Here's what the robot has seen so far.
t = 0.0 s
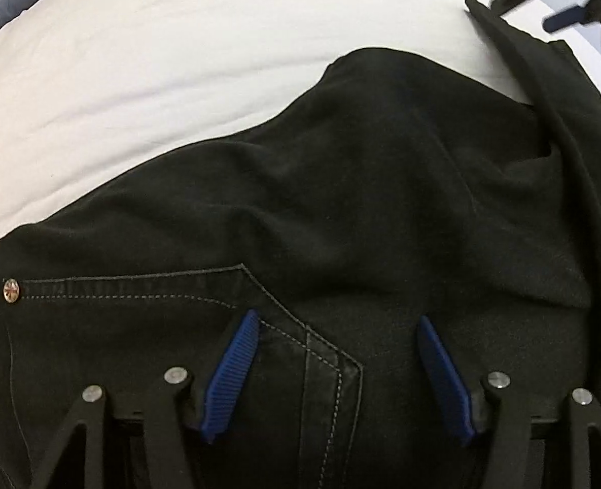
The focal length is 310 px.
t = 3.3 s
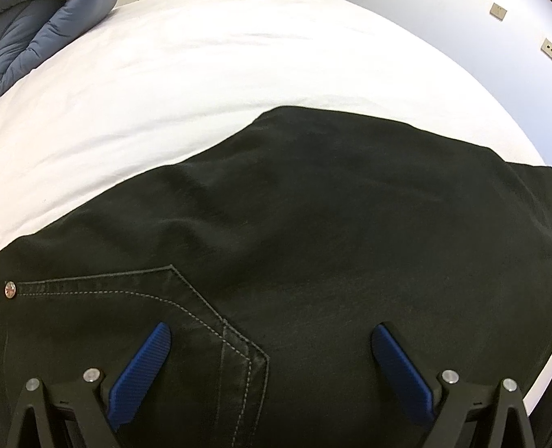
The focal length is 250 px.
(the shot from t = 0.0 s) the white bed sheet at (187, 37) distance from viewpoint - 176 mm
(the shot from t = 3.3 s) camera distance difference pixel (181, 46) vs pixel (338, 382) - 137 mm
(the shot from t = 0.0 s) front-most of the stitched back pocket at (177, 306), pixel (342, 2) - the stitched back pocket at (177, 306)
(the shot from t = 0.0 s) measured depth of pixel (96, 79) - 160 mm
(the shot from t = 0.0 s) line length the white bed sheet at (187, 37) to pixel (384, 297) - 211 mm
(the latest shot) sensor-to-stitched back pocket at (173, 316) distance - 120 mm
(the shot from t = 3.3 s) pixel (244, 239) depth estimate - 136 mm
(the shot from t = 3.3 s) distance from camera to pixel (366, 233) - 142 mm
